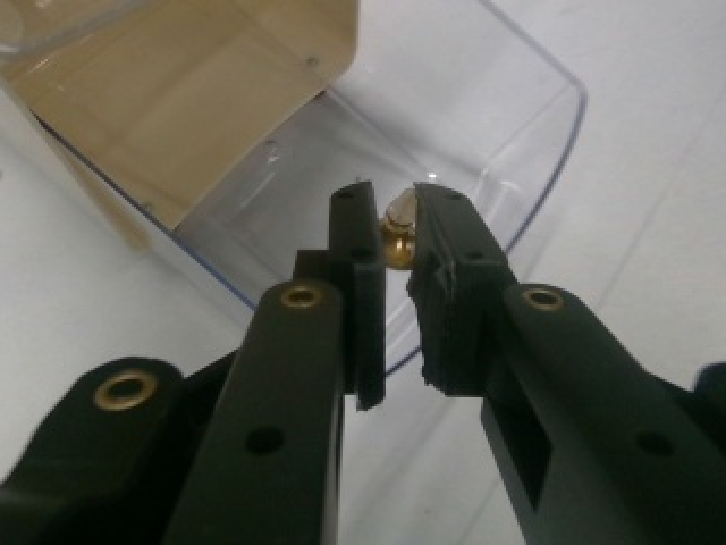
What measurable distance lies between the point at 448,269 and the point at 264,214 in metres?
0.126

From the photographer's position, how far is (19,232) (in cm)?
19.5

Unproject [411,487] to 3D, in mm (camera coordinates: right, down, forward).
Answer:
(16, 72, 164)

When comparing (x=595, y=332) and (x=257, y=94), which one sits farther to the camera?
(x=257, y=94)

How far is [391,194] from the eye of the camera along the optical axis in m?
0.205

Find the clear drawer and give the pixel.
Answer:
[513,126]

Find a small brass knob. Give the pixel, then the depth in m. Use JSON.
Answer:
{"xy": [400, 232], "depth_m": 0.112}

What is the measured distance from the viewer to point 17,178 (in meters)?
0.204

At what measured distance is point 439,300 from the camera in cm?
9.0

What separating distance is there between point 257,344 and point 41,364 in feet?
0.485

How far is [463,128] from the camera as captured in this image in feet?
0.720

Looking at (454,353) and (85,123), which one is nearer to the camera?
(454,353)

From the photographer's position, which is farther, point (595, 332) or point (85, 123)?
point (85, 123)

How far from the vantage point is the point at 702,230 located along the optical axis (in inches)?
8.00

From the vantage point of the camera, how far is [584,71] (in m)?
0.235

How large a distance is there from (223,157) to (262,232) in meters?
0.032

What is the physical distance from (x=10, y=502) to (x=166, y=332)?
5.58 inches

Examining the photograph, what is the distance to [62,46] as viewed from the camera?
20.4 centimetres

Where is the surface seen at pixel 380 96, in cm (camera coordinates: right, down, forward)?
(0.8, -8.1, 22.5)
